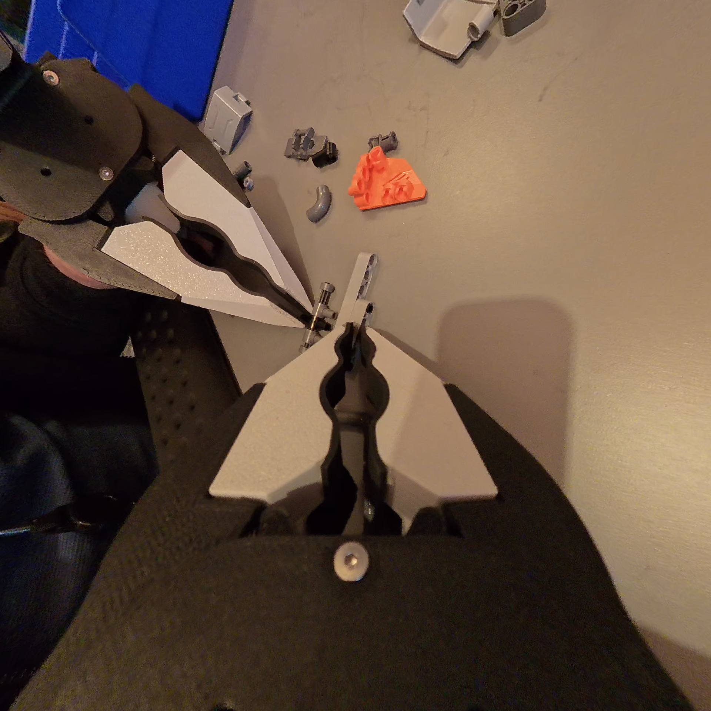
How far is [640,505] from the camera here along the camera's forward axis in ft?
0.305

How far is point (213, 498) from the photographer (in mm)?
63

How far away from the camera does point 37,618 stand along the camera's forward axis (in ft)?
0.555

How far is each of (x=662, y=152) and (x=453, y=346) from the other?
0.301 ft

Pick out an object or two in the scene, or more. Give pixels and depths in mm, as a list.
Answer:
- light grey holed beam (363,279): 157 mm

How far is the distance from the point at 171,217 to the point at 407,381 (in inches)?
6.71

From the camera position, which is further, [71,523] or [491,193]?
[71,523]

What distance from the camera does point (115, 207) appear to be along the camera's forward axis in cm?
14.7

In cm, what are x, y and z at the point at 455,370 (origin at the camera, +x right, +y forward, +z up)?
(4.4, 13.0, -0.6)

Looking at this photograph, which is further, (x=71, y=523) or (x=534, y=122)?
(x=71, y=523)

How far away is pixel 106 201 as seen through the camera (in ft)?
0.466

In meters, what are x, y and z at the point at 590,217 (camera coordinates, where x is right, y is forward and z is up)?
(0.085, 0.108, 0.050)

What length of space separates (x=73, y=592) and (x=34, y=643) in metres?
0.023

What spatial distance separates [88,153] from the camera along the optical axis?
0.136 m

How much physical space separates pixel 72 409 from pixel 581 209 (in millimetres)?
401

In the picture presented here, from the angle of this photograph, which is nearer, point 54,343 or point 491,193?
point 491,193

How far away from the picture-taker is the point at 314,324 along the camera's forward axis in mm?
172

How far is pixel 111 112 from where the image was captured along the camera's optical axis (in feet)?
0.449
